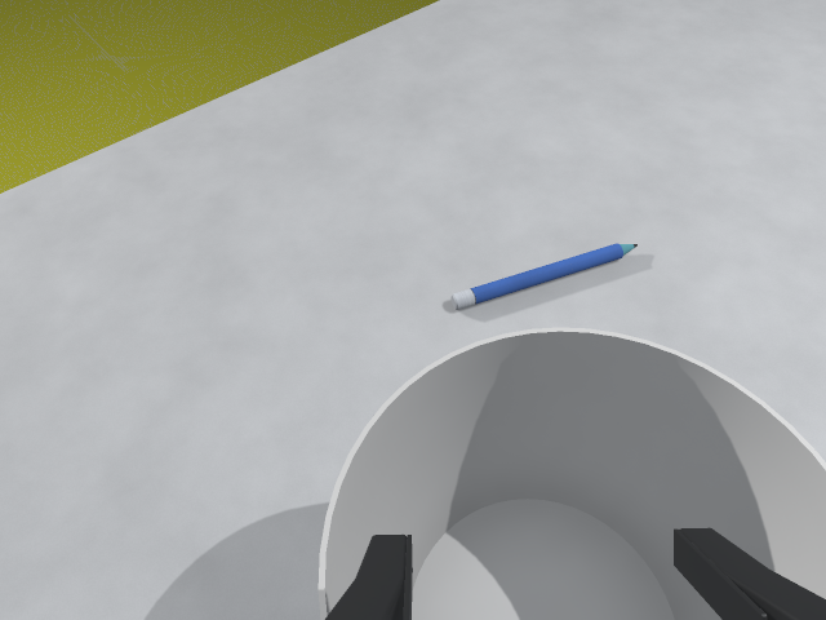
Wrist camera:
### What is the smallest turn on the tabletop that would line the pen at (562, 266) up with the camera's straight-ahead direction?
About 73 degrees.

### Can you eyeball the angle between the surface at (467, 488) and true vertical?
About 14 degrees.

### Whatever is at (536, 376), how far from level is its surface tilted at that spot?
About 86 degrees.

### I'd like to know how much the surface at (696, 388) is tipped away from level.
About 89 degrees.

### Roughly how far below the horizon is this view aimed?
About 52 degrees.

